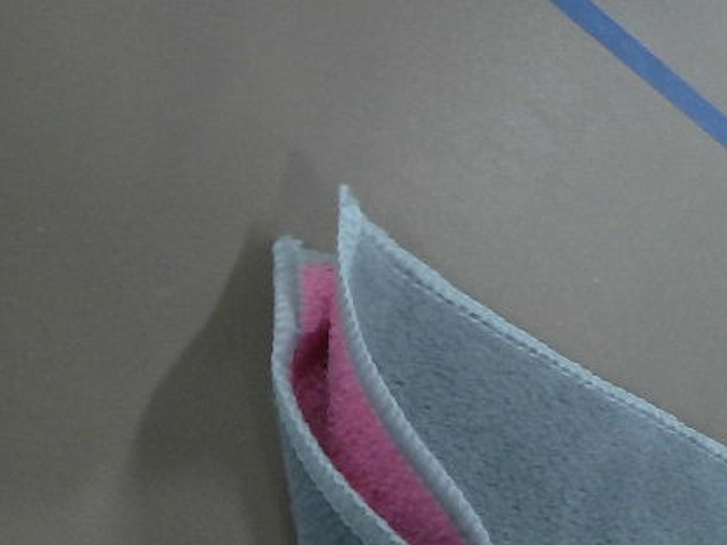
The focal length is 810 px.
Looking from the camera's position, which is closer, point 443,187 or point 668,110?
point 443,187

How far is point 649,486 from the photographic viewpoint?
9.23 inches

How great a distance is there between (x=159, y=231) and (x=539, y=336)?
0.358 feet

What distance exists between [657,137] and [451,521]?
0.487 feet

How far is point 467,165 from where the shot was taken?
8.91 inches

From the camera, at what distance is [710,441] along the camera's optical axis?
0.817ft

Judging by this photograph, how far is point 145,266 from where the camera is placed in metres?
0.191

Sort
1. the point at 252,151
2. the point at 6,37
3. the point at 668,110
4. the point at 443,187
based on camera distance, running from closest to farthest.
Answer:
the point at 6,37
the point at 252,151
the point at 443,187
the point at 668,110

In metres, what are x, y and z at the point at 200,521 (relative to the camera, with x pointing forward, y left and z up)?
(0.193, 0.037, -0.057)

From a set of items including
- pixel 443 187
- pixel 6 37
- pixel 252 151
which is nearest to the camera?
pixel 6 37

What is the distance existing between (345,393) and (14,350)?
0.071 m

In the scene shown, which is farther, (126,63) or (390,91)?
(390,91)

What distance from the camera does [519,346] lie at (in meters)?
0.221

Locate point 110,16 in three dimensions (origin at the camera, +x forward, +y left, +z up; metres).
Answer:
(0.190, 0.058, 0.059)

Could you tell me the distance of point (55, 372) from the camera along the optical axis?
7.19 inches

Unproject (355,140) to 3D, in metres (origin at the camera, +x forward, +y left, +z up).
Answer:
(0.213, 0.002, 0.035)

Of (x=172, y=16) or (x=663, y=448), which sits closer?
(x=172, y=16)

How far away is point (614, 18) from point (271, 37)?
0.115 m

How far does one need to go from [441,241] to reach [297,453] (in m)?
0.070

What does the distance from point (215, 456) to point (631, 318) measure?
130 millimetres

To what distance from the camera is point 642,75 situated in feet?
0.834

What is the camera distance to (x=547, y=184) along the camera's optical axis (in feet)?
0.777

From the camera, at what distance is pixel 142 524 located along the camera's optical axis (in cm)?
18.8
